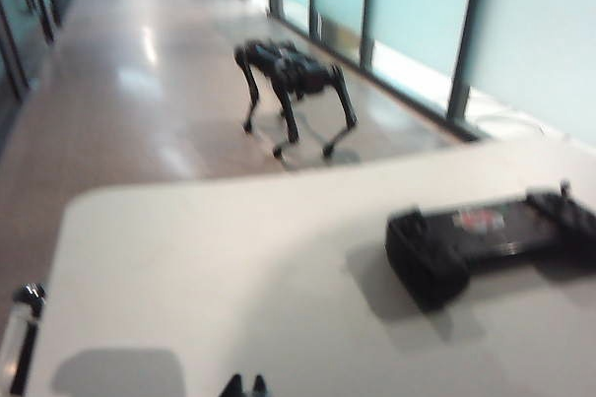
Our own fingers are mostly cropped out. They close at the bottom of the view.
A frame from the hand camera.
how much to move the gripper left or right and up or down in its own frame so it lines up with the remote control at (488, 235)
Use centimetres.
Right by 20.1 cm, down by 15.4 cm.

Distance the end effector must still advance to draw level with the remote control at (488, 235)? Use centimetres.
31.2 cm.

